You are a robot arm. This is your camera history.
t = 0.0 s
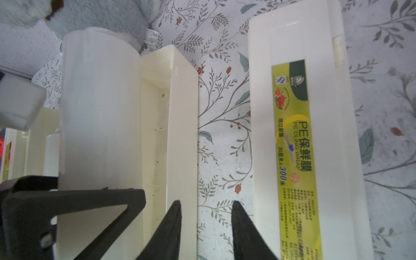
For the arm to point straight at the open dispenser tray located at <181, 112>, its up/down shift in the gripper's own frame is 2.0 centimetres up.
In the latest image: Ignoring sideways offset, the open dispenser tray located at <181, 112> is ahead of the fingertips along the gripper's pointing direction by 11.3 centimetres.
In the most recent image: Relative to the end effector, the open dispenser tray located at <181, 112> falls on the left.
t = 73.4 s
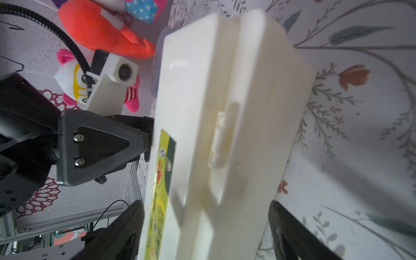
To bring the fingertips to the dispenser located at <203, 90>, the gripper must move 0.2 centimetres to the left, 7.0 centimetres up and 1.4 centimetres forward.
